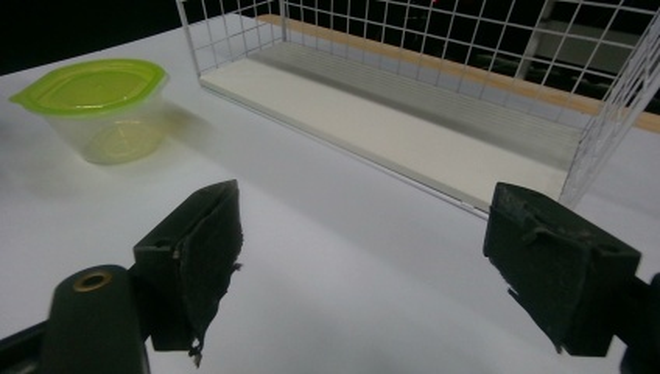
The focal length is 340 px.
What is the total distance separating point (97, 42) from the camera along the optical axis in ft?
1.809

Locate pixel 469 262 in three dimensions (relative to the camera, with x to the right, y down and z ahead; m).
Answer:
(0.096, 0.052, 0.231)

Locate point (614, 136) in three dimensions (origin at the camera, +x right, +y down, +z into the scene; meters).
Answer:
(0.160, -0.028, 0.189)

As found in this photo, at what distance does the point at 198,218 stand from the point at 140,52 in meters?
0.532

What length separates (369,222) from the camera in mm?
258

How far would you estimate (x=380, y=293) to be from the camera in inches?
8.39

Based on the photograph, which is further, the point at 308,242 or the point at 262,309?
the point at 308,242

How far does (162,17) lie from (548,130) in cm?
65.6

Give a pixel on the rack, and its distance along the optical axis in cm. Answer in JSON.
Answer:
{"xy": [435, 94], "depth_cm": 38.1}

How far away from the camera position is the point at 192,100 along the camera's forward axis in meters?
0.391

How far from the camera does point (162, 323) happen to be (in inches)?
2.78

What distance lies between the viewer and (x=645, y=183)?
0.289 m

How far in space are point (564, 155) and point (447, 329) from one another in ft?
0.681

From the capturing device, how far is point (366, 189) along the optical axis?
0.284m

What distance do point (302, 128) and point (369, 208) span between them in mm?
119

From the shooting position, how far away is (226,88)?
38.8cm

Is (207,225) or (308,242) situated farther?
(308,242)

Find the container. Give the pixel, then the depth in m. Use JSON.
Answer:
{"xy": [100, 106], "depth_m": 0.262}

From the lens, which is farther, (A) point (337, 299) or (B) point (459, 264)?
(B) point (459, 264)
